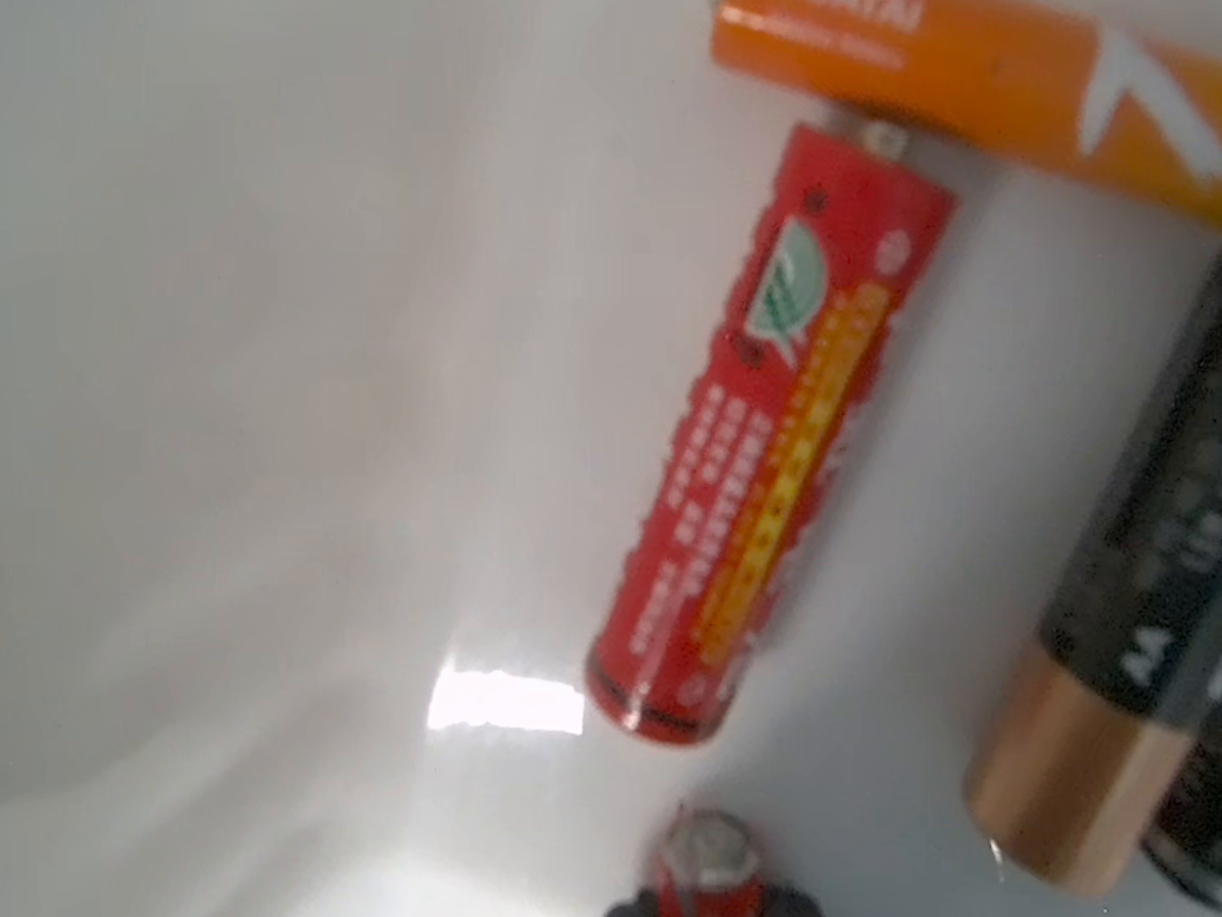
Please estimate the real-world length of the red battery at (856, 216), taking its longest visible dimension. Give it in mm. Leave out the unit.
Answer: 52
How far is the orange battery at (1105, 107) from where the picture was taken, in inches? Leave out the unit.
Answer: 2.7
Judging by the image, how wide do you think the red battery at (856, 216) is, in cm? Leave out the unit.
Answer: 1.3
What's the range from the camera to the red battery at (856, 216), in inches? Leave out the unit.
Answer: 2.7
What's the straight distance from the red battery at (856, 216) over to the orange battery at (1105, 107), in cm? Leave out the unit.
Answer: 1.9
